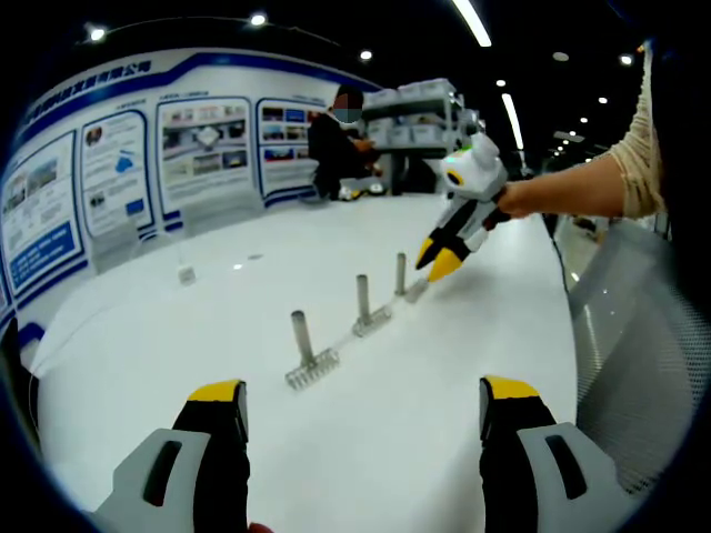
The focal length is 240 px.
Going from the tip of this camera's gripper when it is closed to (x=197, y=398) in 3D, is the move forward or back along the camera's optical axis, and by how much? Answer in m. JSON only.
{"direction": "back", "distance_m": 0.043}

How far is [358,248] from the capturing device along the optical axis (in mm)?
524

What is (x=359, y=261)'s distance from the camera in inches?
17.56

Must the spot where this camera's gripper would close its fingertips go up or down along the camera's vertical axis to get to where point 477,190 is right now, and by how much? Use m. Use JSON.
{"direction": "up", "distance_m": 0.161}

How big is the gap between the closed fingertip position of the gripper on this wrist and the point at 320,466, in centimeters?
7.7

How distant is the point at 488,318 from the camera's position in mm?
258

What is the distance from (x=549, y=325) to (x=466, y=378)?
0.156m

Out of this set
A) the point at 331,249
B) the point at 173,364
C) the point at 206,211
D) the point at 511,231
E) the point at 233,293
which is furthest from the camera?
the point at 206,211

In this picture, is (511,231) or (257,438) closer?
(257,438)

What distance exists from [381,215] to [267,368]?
0.755 meters

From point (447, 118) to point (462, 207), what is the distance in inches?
84.32

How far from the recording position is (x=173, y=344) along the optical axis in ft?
0.727

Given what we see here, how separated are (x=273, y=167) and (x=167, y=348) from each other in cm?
238.3

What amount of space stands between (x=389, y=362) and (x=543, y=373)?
16.0 centimetres

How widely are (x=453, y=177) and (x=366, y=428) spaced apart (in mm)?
290

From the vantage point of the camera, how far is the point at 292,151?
227.8 cm

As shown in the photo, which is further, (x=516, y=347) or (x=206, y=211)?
(x=206, y=211)

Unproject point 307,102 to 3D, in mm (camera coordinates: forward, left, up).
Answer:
(2175, 604, 1975)

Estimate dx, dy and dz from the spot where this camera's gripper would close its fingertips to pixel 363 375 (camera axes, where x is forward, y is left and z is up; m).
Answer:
(0.080, -0.001, -0.034)

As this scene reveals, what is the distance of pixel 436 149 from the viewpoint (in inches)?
90.34

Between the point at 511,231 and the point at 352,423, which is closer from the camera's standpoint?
the point at 352,423

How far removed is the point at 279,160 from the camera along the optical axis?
219.5 centimetres

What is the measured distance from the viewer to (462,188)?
276 mm

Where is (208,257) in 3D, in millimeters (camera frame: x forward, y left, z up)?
(542, 406, 42)

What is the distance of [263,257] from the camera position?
0.504 meters

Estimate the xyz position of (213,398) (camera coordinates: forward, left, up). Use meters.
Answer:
(0.076, 0.062, -0.054)

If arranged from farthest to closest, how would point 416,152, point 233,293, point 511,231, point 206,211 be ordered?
point 416,152
point 206,211
point 511,231
point 233,293
